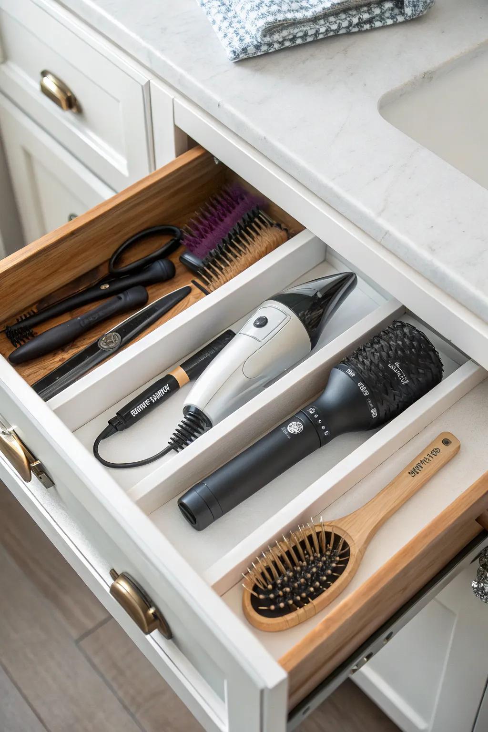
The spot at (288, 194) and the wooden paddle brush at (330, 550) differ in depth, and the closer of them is the wooden paddle brush at (330, 550).
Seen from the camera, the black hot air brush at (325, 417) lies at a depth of 962 mm.
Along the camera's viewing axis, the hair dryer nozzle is 1035 mm out.
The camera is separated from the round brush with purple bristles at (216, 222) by 1177 mm.
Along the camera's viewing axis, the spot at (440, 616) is 1165 mm out.
